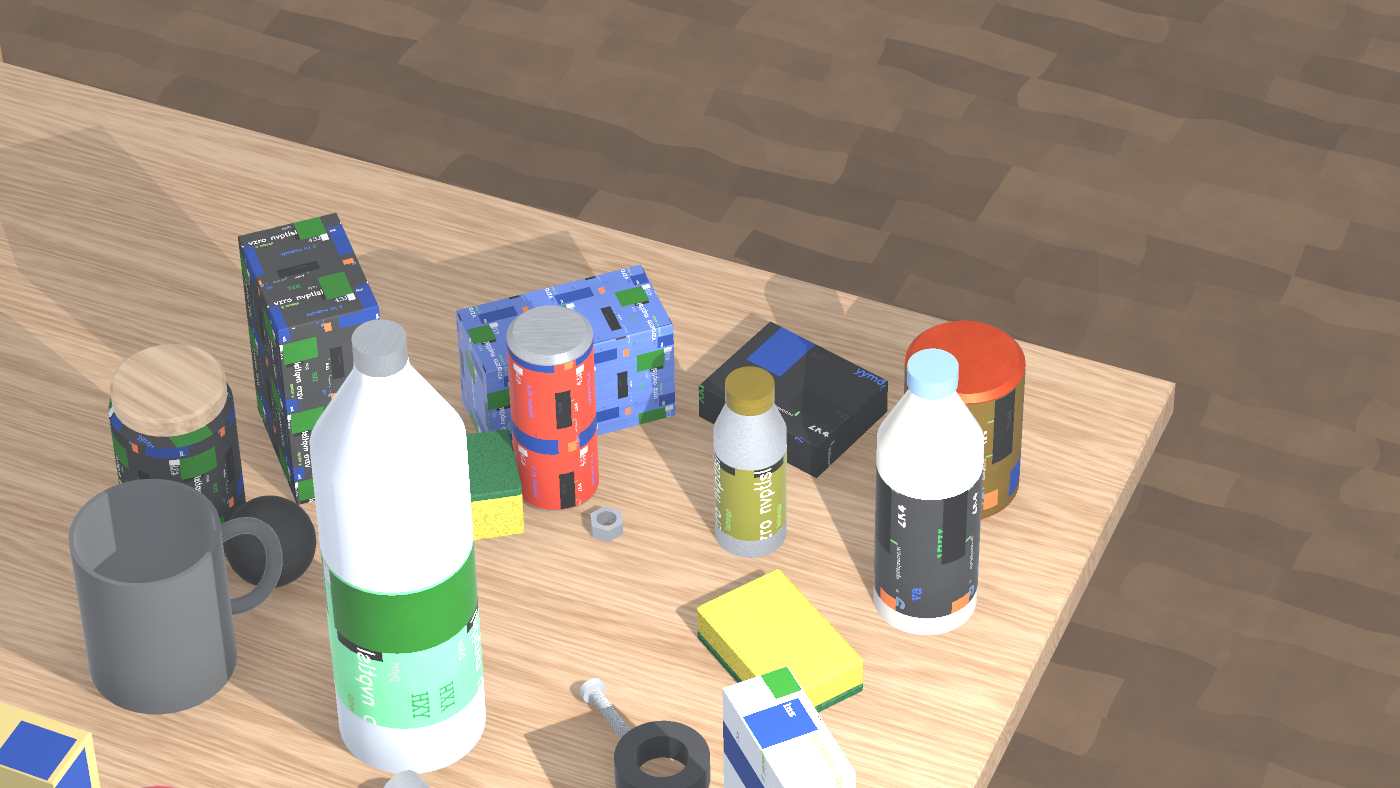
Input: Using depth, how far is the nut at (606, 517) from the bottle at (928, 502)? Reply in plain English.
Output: approx 0.24 m
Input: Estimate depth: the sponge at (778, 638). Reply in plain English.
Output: It's roughly 2.55 m from the lens.
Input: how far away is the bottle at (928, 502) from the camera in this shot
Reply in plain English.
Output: Depth: 2.51 m.
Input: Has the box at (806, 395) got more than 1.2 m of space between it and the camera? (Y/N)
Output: Y.
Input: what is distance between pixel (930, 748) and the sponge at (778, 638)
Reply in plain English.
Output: They're about 0.11 m apart.
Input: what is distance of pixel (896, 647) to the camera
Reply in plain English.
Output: Its depth is about 2.59 m.
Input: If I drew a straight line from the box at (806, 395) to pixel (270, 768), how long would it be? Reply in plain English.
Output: Roughly 0.43 m.
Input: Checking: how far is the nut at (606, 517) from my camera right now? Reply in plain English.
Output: Around 2.66 m.
